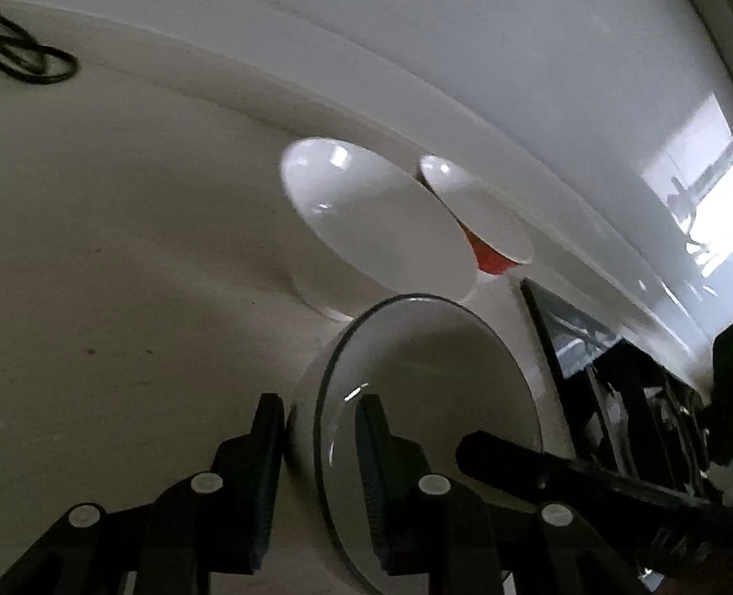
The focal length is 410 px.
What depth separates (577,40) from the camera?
27.7 centimetres

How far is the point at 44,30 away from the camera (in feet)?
0.647

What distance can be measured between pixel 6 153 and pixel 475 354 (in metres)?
0.254

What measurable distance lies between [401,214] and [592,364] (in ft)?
0.774

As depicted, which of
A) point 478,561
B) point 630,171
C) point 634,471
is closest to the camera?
point 478,561

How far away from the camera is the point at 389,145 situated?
33.7 cm

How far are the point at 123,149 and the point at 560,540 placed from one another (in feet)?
0.838

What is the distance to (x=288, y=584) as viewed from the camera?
11.2 cm

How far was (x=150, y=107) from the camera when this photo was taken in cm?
22.9

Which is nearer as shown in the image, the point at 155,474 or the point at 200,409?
the point at 155,474

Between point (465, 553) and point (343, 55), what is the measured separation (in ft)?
1.060

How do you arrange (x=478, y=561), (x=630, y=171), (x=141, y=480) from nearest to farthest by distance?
(x=478, y=561) < (x=141, y=480) < (x=630, y=171)

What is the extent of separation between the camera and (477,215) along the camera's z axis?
1.003ft

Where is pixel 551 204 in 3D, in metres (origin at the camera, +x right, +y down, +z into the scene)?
(0.207, -0.100, 0.411)

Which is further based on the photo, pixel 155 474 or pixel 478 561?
pixel 155 474

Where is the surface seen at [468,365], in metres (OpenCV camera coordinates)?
(0.044, 0.029, 0.169)

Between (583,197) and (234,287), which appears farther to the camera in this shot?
(583,197)

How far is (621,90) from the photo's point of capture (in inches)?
12.32

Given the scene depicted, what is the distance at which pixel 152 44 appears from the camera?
0.239m

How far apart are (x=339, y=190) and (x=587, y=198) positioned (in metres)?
0.330

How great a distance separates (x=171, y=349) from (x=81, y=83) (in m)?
0.220

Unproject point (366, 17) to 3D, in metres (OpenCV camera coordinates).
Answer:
(0.006, -0.214, 0.260)

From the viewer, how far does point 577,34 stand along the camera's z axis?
272 millimetres
